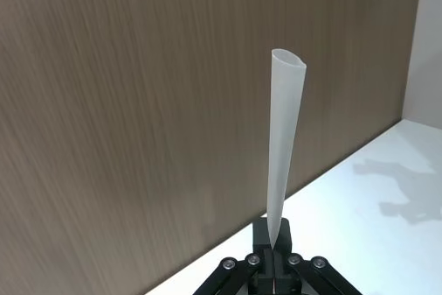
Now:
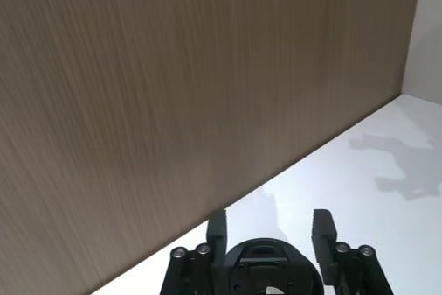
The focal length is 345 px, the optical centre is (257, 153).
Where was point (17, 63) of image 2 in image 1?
[48, 105]
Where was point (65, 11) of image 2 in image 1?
[92, 57]
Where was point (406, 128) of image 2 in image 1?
[408, 152]
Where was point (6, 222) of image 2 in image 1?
[31, 252]
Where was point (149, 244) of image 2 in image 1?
[162, 271]
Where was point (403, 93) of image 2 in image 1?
[403, 118]
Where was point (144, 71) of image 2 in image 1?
[160, 107]
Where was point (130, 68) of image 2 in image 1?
[148, 105]
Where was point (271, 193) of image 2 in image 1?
hidden
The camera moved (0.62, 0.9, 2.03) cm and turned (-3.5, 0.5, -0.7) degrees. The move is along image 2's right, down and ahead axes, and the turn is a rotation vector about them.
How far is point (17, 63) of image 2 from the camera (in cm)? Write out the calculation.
In image 1: (48, 105)
Lens distortion: small
Corrected for the turn = (48, 105) rotated by (3.5, -0.5, 0.7) degrees = (42, 80)
Parallax in x = 42 − 17 = 25 px
Pixels from centre = 42 − 257 = -215 px
Depth = (focal length × move right − pixels from centre × move ahead) / parallax = (345 × 0.62 − (-215) × 2.03) / 25 = (213.9 − (-436.45)) / 25 = 650.35 / 25 = 26.0 cm
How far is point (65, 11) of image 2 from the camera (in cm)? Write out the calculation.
In image 1: (92, 57)
Lens distortion: small
Corrected for the turn = (92, 57) rotated by (3.5, -0.5, 0.7) degrees = (86, 31)
Parallax in x = 86 − 65 = 21 px
Pixels from centre = 86 − 257 = -171 px
Depth = (focal length × move right − pixels from centre × move ahead) / parallax = (345 × 0.62 − (-171) × 2.03) / 21 = (213.9 − (-347.13)) / 21 = 561.03 / 21 = 26.7 cm
